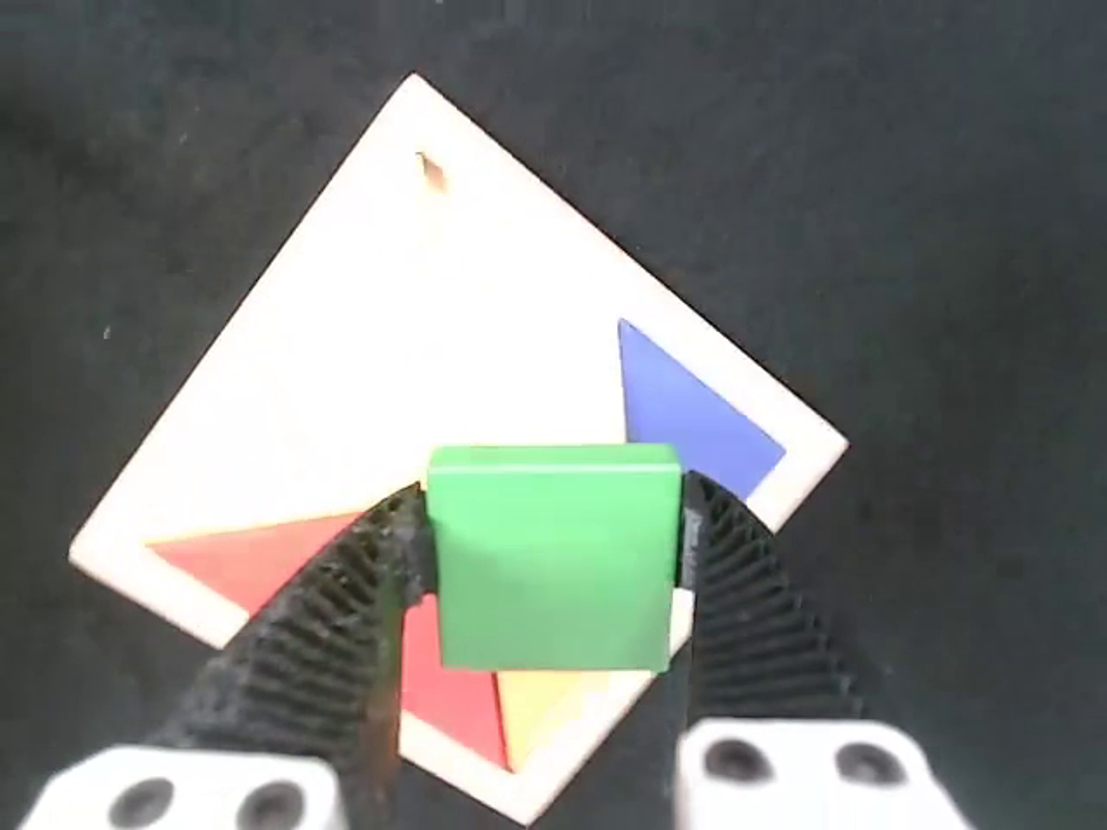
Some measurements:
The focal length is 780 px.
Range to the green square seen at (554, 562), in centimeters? 12.8 centimeters
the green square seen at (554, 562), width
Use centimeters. 4.0 centimeters
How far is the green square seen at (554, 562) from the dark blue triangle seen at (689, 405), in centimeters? 6.1 centimeters
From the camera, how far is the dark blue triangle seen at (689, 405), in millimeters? 174 millimeters
